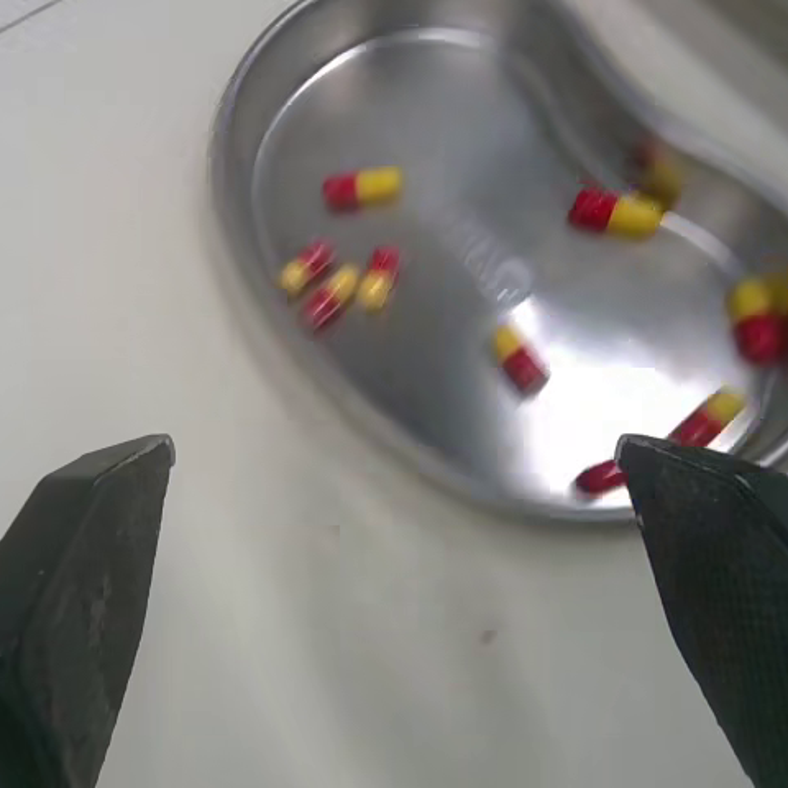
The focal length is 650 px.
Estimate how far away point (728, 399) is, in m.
0.156
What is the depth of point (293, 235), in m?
0.188
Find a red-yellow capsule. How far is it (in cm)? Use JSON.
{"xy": [366, 187], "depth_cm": 19.2}
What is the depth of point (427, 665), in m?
0.147
